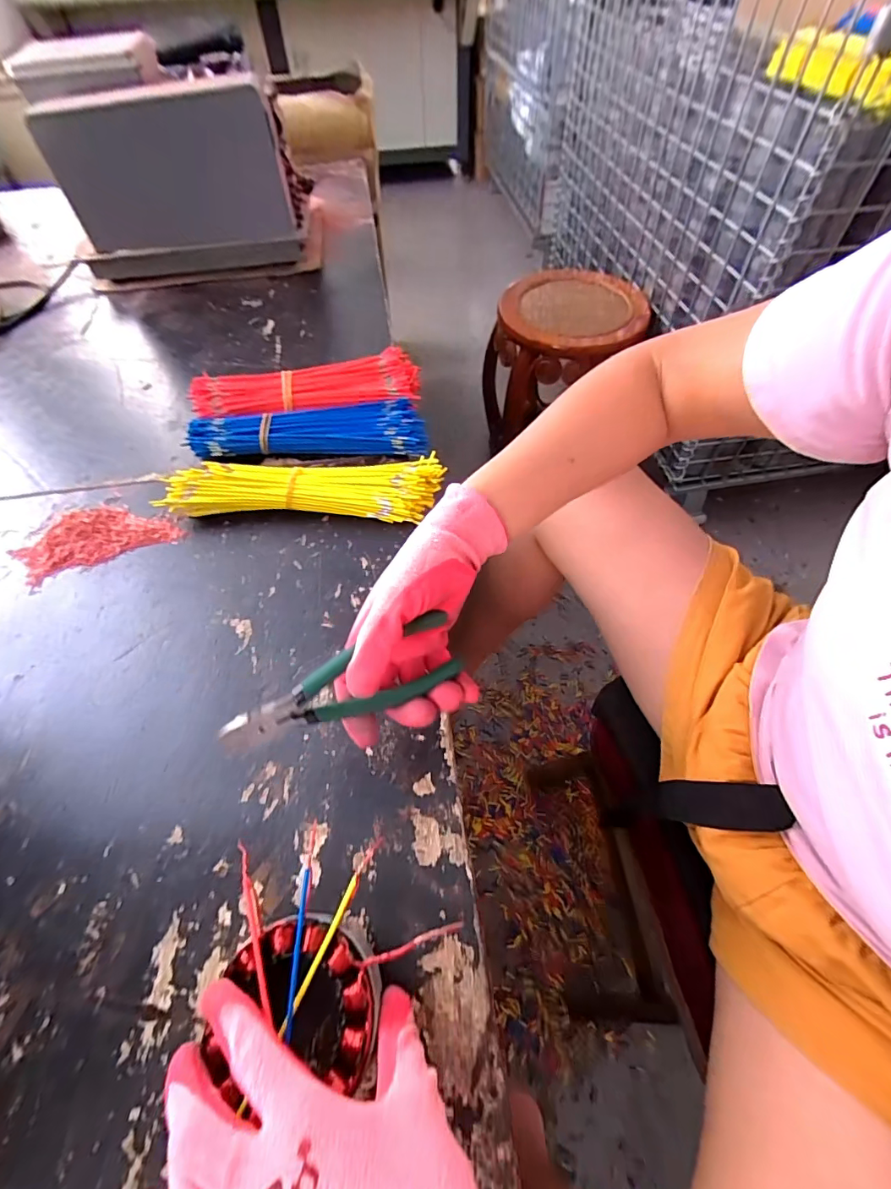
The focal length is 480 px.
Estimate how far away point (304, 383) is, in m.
0.54
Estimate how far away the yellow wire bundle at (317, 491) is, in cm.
47.9
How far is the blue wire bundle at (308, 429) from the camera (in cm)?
52.8
